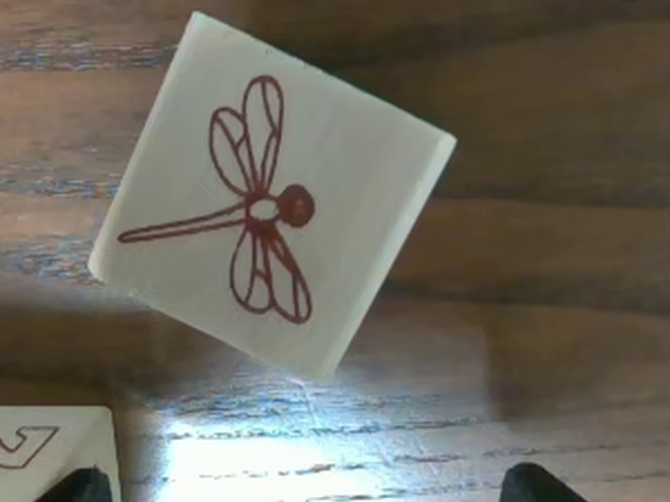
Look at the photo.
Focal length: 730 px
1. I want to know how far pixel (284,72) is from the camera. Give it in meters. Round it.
about 0.07m
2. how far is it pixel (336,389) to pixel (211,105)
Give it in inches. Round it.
about 2in
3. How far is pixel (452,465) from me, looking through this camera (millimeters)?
about 111mm
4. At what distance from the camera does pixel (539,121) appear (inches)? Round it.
about 4in
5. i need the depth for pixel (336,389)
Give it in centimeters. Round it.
about 11cm
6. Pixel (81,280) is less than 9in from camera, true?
yep
